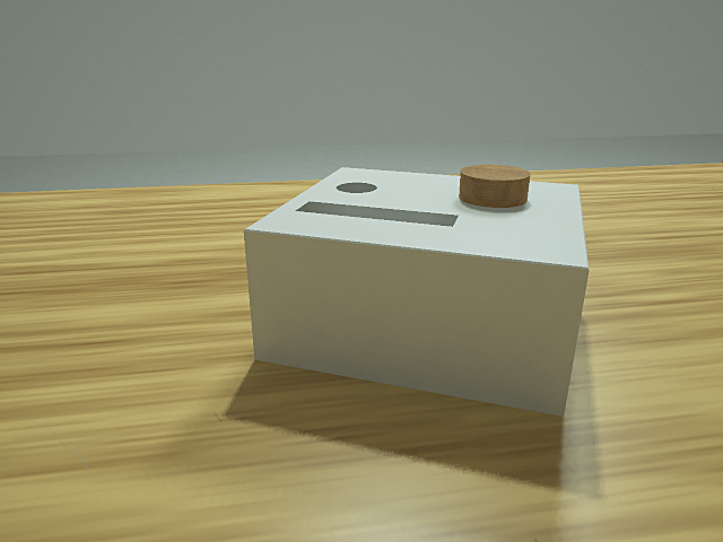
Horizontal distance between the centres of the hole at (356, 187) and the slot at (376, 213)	35 mm
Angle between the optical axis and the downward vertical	67 degrees
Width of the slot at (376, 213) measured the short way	13 mm
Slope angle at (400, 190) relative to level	0 degrees
